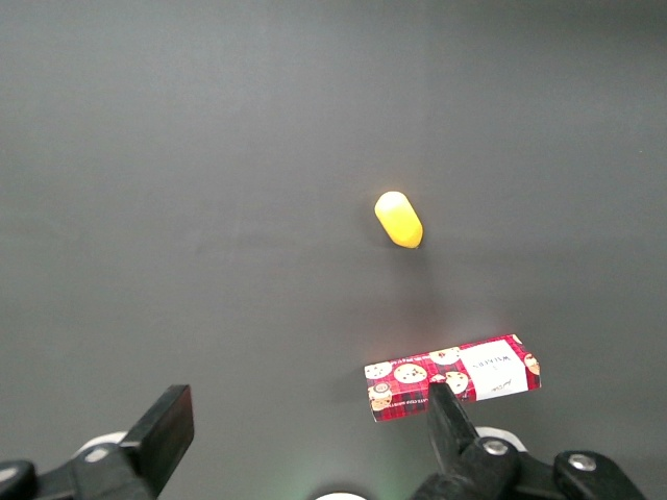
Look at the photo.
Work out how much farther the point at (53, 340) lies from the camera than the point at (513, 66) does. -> From the viewpoint, the point at (53, 340) is farther than the point at (513, 66) by approximately 3.4in.
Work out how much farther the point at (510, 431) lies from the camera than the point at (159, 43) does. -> From the viewpoint, the point at (510, 431) is farther than the point at (159, 43) by approximately 6.2in.
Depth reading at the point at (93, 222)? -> The distance between the camera and the point at (93, 222) comes out to 23.0in.
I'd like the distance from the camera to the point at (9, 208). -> From the lens, the point at (9, 208) is about 22.8in away.
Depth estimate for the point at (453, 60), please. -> The point at (453, 60) lies at roughly 21.0in from the camera.
